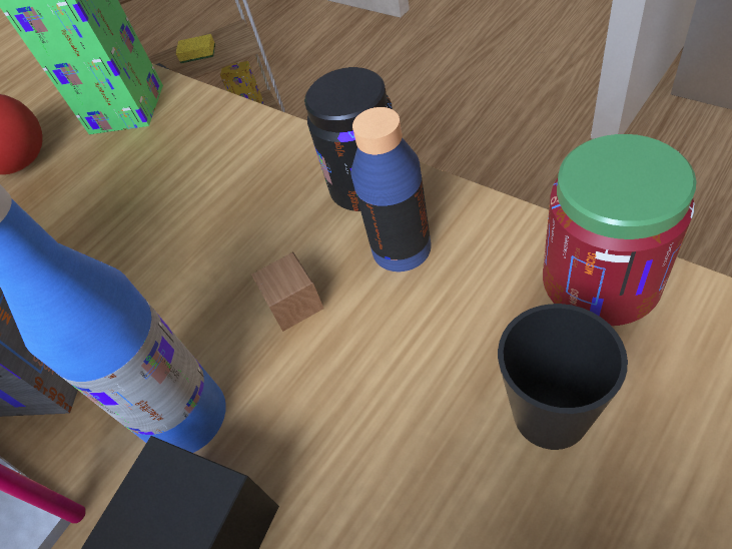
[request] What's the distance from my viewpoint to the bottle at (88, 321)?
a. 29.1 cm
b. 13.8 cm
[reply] a.
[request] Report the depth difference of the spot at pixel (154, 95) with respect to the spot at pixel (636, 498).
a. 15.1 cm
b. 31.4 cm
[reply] b.
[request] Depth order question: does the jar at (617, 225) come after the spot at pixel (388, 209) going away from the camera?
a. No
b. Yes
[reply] a.
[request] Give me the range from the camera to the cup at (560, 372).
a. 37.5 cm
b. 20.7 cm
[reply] a.
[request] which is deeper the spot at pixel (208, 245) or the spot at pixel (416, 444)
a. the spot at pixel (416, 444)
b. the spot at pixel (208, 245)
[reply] b.
